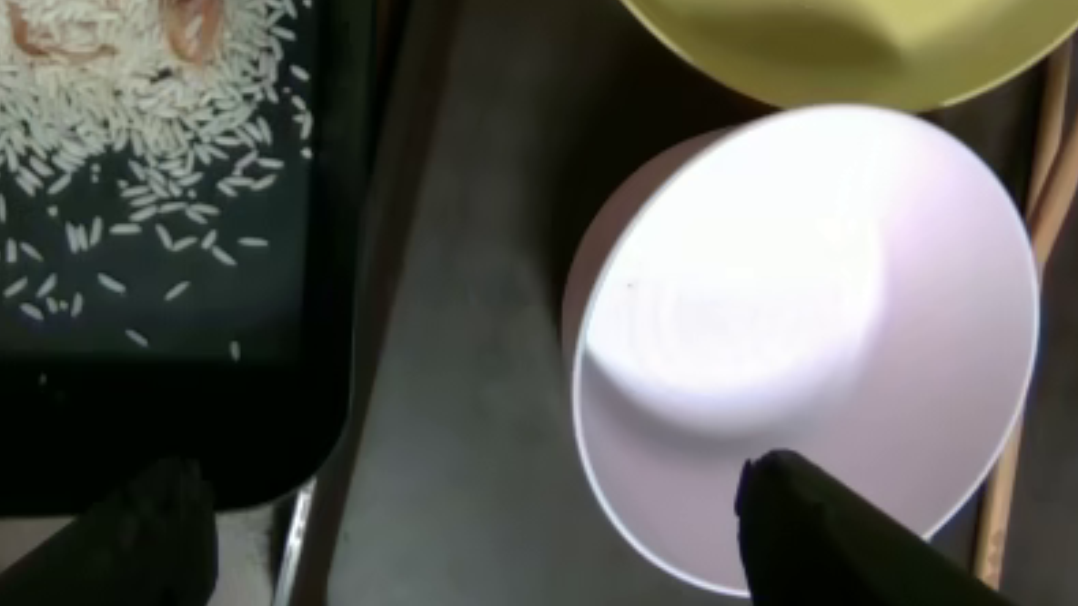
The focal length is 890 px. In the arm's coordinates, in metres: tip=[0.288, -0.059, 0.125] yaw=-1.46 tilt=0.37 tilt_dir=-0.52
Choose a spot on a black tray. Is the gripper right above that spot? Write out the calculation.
Black tray: at (12, 419)
Where the gripper would land: (359, 264)
Offset right in the picture: about -0.080 m
Offset up in the picture: about -0.039 m
Picture right, in the arm's axes = (cos(yaw), sin(yaw)) = (cos(-1.46), sin(-1.46)) = (0.111, -0.994)
Picture up, in the arm's axes = (-sin(yaw), cos(yaw)) = (0.994, 0.111)
Move = offset right * picture right + offset up * picture up = -0.080 * (0.111, -0.994) + (-0.039) * (0.994, 0.111) = (-0.048, 0.075) m
New position = tip + move = (0.288, -0.059) + (-0.048, 0.075) = (0.240, 0.016) m
Length of the move = sqrt((-0.048)^2 + 0.075^2) = 0.089 m
Lined up (within 0.02 m)? 0.089 >= 0.02, so no
